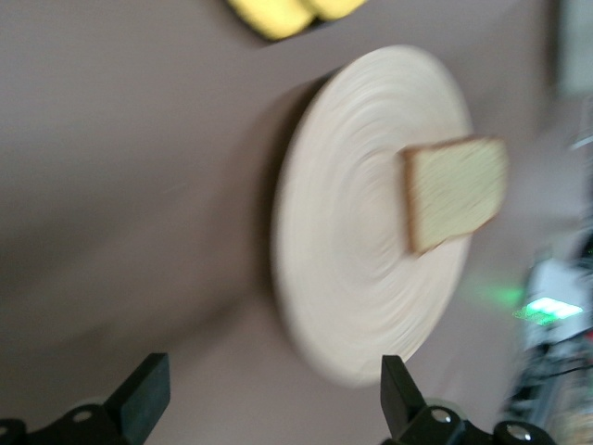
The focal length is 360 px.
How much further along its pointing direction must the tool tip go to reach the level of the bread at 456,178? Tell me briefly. Approx. 24.5 centimeters.
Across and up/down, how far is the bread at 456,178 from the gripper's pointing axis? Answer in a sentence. It's 18.5 centimeters right and 9.5 centimeters up.
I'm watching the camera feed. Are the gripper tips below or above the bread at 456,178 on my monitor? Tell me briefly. In the photo, the gripper tips are below the bread at 456,178.
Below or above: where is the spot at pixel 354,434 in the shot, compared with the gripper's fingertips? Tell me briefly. In the shot, the spot at pixel 354,434 is below the gripper's fingertips.
